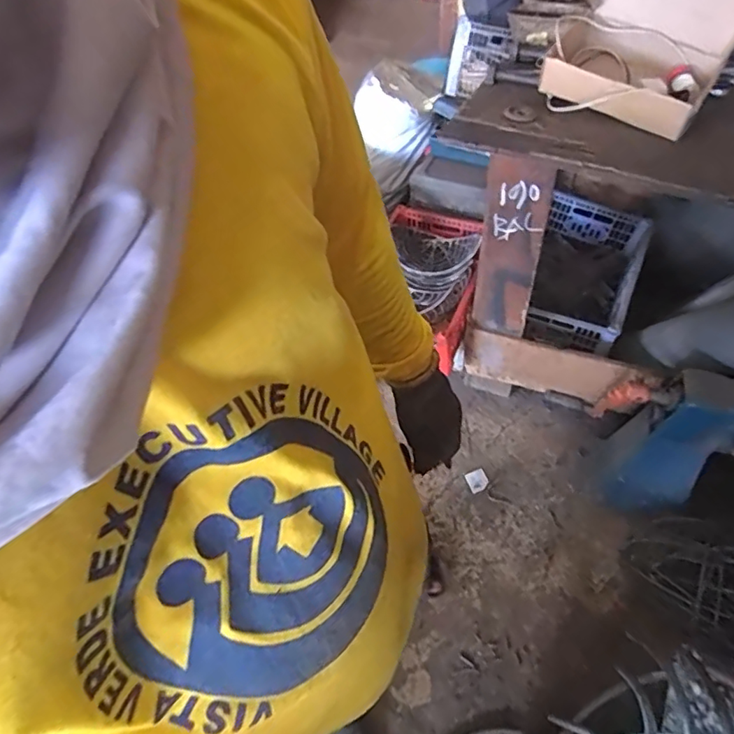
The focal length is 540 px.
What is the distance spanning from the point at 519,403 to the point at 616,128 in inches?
30.24

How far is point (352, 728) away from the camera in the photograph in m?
1.054

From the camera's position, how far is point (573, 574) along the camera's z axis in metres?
1.205

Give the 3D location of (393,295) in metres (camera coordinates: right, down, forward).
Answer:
(0.025, -0.066, 0.491)

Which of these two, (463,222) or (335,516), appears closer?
(335,516)

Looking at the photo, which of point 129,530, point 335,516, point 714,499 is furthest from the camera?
point 714,499

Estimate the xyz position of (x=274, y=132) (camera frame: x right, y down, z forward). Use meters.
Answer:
(-0.036, -0.093, 0.209)

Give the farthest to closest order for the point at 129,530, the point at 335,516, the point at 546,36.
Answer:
the point at 546,36
the point at 335,516
the point at 129,530

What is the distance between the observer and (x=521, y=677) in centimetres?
110.7

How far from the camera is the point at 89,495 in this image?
190 millimetres

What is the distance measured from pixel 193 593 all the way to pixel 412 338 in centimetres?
33.8

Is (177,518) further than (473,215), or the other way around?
(473,215)

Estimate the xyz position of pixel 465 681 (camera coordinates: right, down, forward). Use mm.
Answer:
(200, 630, 1125)

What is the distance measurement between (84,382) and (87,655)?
126mm

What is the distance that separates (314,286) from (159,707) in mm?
196

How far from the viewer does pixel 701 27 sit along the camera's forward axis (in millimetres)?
880

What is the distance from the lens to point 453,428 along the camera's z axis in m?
0.626

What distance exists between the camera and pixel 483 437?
1414 mm

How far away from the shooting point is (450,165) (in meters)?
1.494

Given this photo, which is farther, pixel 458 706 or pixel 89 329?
pixel 458 706

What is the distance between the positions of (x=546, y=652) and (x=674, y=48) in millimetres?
1202

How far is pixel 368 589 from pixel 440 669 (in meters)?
0.996

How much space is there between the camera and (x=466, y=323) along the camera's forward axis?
1.326 m
